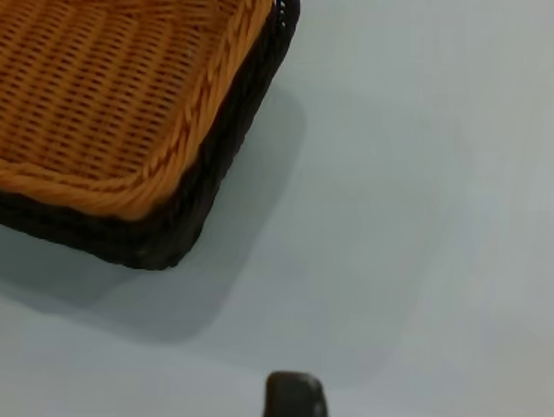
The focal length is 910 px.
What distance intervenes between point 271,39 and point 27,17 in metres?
0.180

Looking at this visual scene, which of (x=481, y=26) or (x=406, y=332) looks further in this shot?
(x=481, y=26)

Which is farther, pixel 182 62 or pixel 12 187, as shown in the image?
pixel 182 62

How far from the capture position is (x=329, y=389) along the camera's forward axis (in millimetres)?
493

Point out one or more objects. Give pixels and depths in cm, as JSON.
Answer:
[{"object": "brown basket", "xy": [20, 30], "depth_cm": 56.8}, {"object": "black basket", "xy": [182, 223], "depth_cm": 44.6}]

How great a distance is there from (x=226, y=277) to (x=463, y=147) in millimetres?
170

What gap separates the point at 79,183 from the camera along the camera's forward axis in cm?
39.9

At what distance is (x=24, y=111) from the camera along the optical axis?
53.9 centimetres

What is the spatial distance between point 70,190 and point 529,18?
37.1cm

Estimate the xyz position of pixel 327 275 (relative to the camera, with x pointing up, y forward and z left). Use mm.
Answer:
(-39, 529, -29)

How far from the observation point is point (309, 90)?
60.1 centimetres

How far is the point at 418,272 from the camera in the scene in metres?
0.529

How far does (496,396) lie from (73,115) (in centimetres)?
28.4

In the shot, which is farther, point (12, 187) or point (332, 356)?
point (332, 356)

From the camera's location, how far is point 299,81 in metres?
0.606

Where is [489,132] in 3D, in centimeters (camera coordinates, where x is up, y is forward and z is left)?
(4.8, 58.1, -13.2)

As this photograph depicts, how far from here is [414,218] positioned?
548 millimetres

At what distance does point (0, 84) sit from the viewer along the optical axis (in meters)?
0.550
